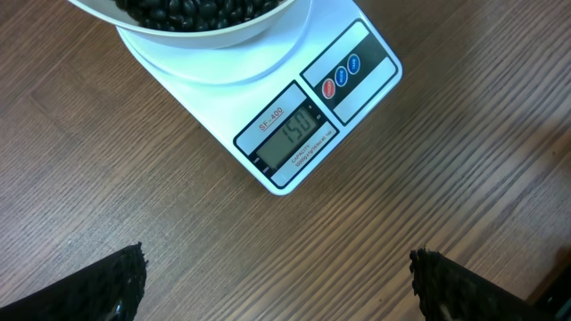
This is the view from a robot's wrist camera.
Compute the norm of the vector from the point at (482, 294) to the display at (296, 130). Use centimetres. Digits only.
17.3
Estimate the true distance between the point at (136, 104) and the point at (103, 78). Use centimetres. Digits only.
3.1
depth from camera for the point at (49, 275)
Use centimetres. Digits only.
22.4
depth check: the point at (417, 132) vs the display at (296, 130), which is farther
point at (417, 132)
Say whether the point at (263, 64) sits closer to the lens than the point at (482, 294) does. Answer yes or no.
no
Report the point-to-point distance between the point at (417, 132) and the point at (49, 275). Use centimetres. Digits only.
32.8
